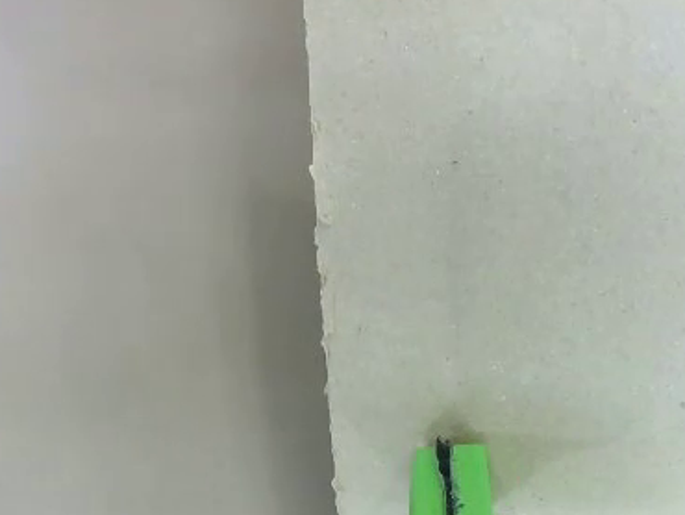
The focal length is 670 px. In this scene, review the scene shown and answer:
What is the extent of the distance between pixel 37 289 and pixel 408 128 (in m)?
0.176

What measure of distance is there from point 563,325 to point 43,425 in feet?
0.727

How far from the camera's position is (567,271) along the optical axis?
122mm

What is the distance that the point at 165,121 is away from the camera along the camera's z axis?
0.214 metres

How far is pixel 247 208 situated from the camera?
0.222 metres

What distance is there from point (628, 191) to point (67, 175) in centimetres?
18.4

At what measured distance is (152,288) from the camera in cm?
23.4

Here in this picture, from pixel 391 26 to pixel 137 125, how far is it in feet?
0.416

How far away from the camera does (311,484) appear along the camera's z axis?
0.259 metres

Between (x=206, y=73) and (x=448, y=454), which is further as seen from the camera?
(x=206, y=73)

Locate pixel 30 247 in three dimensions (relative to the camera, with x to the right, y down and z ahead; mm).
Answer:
(-116, -5, 231)

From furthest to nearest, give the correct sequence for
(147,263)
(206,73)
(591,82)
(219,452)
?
1. (219,452)
2. (147,263)
3. (206,73)
4. (591,82)

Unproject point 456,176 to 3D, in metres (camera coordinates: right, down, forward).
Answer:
(0.021, -0.015, 0.121)

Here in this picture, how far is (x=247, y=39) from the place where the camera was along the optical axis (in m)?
0.204

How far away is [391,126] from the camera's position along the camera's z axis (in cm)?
12.0

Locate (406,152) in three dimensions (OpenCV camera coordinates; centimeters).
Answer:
(1.2, -1.9, 12.1)

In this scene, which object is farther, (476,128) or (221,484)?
(221,484)

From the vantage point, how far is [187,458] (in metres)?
0.258

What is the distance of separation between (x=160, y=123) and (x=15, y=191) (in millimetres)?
62

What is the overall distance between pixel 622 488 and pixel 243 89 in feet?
0.527

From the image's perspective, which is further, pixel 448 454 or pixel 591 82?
pixel 448 454

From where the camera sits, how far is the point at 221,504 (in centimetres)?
26.5

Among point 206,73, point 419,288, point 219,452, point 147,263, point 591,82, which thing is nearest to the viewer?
point 591,82
